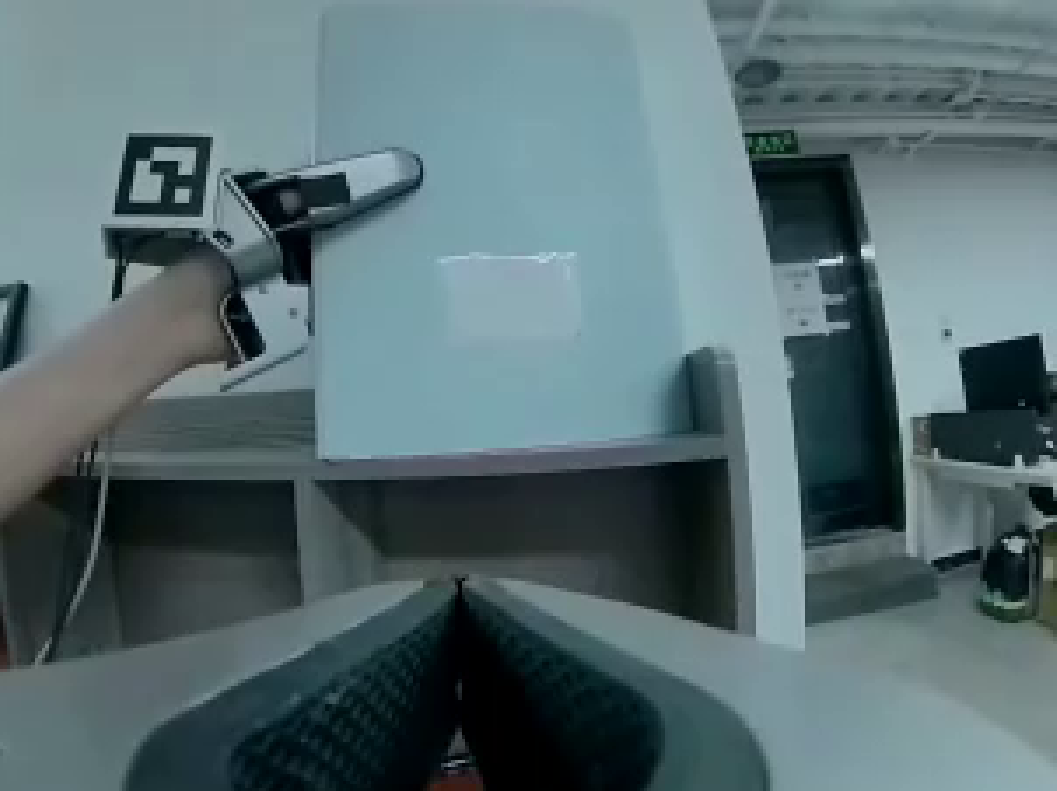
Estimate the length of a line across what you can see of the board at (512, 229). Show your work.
True span: about 21.6 cm
Edge pixels: (337, 229), (659, 229)
Span in the image = 659 - 337 = 322 px
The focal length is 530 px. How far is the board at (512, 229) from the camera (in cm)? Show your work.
Depth = focal length * true span / span in the image = 530 * 21.6 / 322 = 35.6 cm
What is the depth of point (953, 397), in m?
2.563
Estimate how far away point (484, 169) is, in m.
0.341
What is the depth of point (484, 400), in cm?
32.0
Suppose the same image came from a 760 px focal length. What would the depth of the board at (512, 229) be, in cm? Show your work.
Depth = focal length * true span / span in the image = 760 * 21.6 / 322 = 51.0 cm
